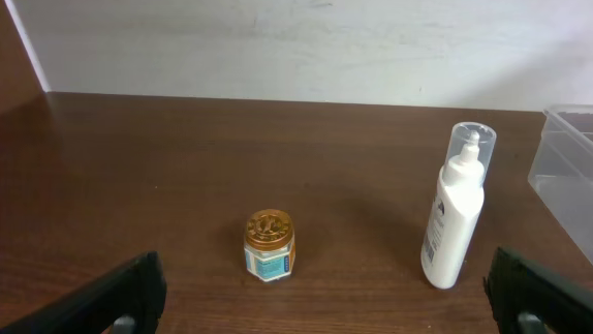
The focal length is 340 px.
### How far forward of the tool tip is the small gold-lidded jar, along the tool axis?
~13.3 centimeters

### How far forward of the tool tip is the white bottle, along the tool axis?
~12.9 centimeters

### In the photo, does the white bottle appear to the left of the hand? Reply YES or NO.
NO

### If I wanted my jaws lined up with the small gold-lidded jar, how far would I slide sideways?
4.7 centimeters to the left

